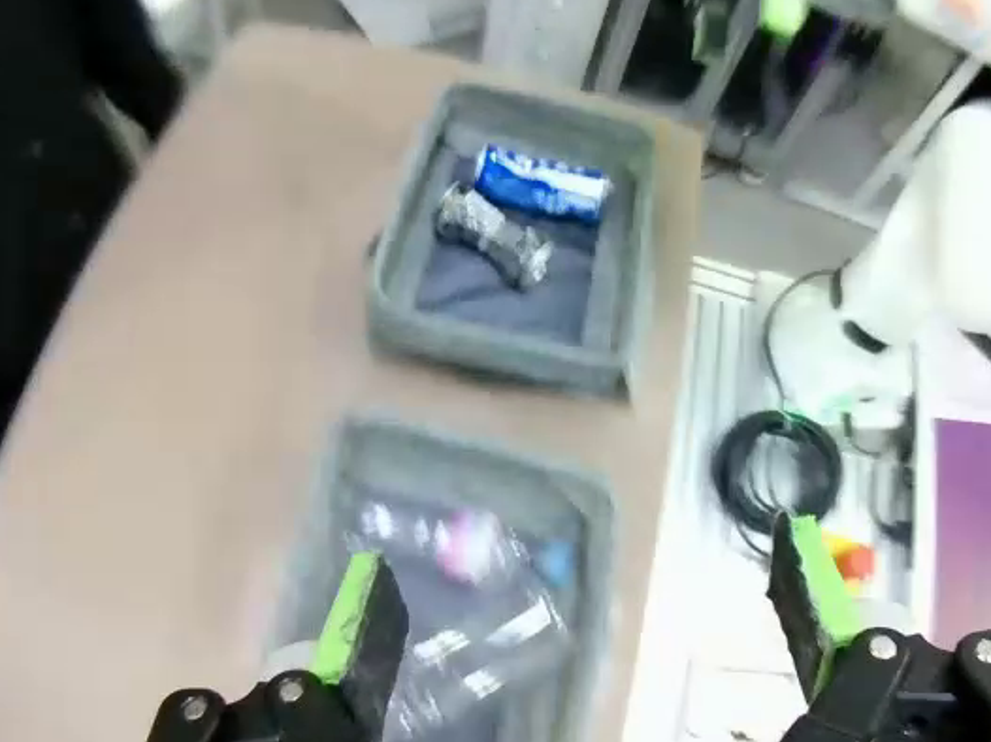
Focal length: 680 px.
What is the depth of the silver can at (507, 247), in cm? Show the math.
True span ~ 12.0 cm
Endpoints: (442, 202), (546, 274)
Span in the image = sqrt((546 - 442)**2 + (274 - 202)**2) = 126 px
Distance from the camera = focal length * true span / span in the image = 680 * 12.0 / 126 = 64.8 cm
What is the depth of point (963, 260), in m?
0.498
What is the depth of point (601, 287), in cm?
66.3
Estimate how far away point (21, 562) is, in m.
0.439
